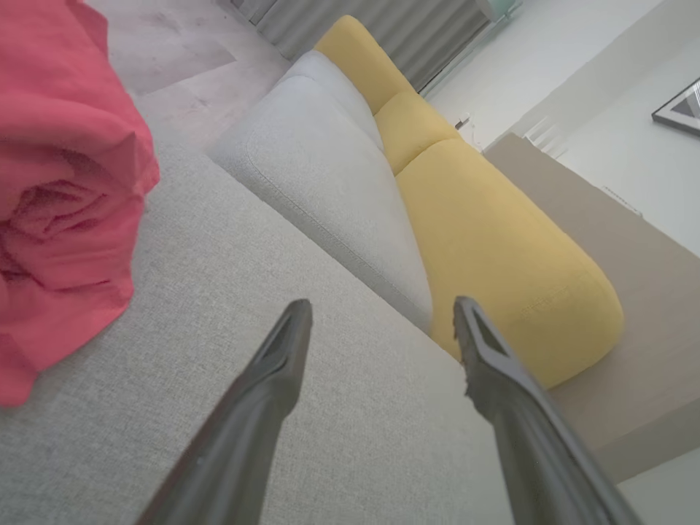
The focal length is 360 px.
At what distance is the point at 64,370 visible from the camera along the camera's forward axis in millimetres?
177

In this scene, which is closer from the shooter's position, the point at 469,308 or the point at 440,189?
the point at 469,308

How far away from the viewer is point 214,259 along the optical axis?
30.2 centimetres

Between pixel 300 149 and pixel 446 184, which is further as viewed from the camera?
pixel 446 184

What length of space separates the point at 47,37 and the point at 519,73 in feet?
8.220

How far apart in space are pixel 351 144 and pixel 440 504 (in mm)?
969

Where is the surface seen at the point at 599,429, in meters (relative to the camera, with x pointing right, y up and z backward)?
(0.563, -0.377, -0.733)

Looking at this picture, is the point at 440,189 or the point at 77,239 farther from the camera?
the point at 440,189

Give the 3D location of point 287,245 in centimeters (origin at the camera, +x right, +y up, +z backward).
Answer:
(-7.0, 1.9, -41.7)

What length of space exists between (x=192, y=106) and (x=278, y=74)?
159.2cm

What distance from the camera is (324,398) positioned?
285 millimetres

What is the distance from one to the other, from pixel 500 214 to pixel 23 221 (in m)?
0.973

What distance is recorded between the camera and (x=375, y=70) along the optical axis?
260.7 centimetres

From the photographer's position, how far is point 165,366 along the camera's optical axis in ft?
0.699

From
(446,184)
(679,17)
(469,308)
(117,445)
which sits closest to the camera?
(469,308)

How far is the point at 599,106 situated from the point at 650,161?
1.809 ft

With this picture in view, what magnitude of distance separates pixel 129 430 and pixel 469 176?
1206 mm

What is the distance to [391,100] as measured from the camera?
2583 millimetres

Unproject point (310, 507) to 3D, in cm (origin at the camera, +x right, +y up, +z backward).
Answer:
(-2.5, -15.5, -21.9)

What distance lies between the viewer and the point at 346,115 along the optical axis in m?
1.386

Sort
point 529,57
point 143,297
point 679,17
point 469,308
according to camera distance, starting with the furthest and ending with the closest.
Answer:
point 529,57 → point 679,17 → point 143,297 → point 469,308

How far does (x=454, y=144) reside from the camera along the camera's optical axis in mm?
1484

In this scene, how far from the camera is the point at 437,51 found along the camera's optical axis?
3309 millimetres
